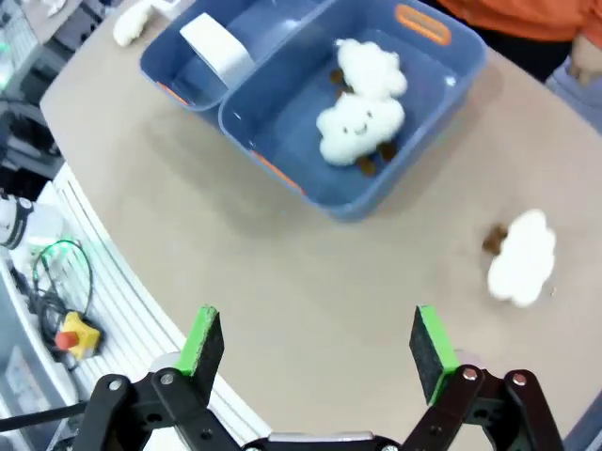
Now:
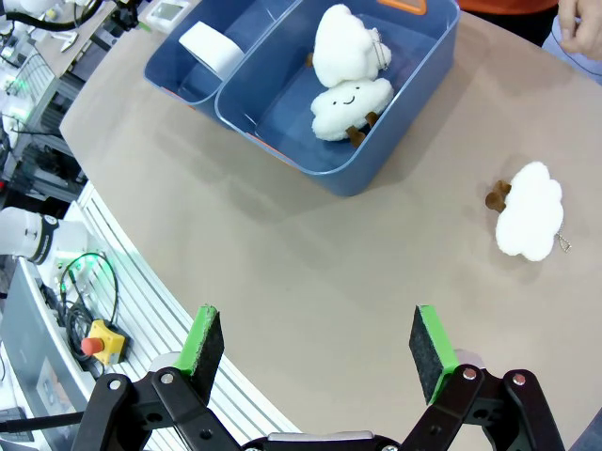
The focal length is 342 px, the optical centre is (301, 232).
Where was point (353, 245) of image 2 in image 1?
[349, 274]
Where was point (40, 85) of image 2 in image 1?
[23, 50]
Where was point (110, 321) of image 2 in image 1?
[84, 313]
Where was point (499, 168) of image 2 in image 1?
[497, 211]
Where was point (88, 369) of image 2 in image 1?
[61, 360]
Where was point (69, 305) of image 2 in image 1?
[41, 294]
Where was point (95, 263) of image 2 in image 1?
[69, 251]
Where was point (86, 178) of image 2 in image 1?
[59, 152]
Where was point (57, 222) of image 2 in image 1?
[32, 205]
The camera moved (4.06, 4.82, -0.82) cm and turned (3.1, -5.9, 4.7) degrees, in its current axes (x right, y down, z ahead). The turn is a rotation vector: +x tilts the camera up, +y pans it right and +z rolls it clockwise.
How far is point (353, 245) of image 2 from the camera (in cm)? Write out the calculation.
In image 1: (349, 274)
Lens distortion: small
Without the rotation = (349, 274) rotated by (-3.1, 5.9, -4.7) degrees = (390, 288)
Parallax in y = 288 - 245 = 43 px
Pixels from centre = 288 - 232 = 56 px
Depth = (focal length * move down - pixels from centre * move ahead) / parallax = (342 * 4.82 - 56 * (-0.82)) / 43 = (1648.44 - (-45.92)) / 43 = 1694.36 / 43 = 39.4 cm
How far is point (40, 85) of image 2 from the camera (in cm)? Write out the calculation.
In image 1: (23, 50)
Lens distortion: too large to triangulate
Estimated depth ≈ 119.6 cm
